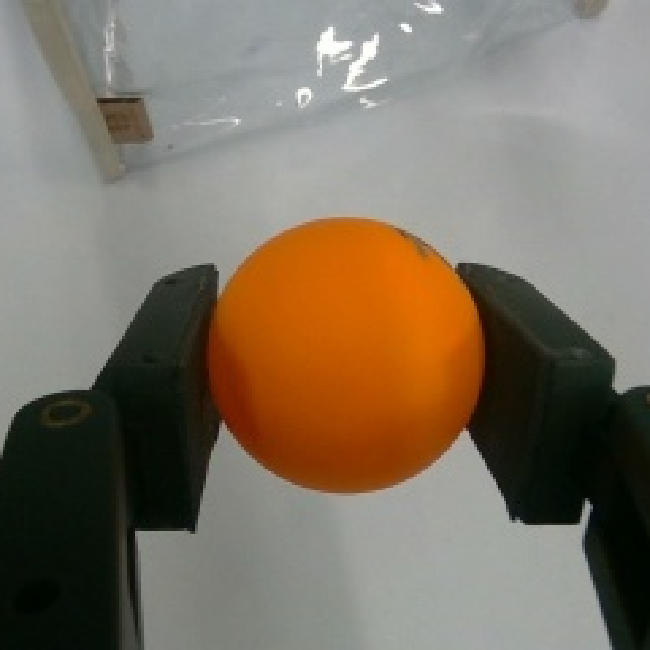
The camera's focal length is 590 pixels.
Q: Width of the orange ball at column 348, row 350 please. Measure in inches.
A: 1.7 inches
